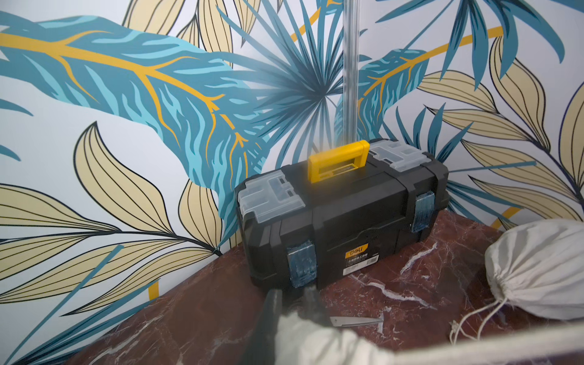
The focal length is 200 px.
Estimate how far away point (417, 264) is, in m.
0.43
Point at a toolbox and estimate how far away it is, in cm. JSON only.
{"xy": [329, 213], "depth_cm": 33.1}
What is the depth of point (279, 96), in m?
0.52
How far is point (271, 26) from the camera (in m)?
0.46
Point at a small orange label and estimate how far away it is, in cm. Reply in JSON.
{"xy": [356, 251], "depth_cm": 39.0}
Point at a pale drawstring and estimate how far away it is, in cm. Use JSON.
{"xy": [457, 330], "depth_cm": 32.8}
